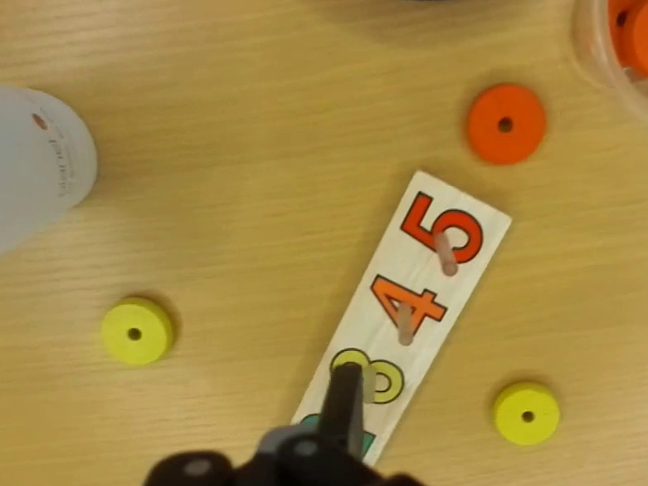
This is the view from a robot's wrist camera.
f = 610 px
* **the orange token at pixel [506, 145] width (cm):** 3.9
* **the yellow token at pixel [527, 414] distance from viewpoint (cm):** 34.4
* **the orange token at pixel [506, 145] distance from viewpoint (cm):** 29.1
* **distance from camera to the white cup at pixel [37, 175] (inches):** 9.5
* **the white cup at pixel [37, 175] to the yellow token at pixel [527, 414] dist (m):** 0.263
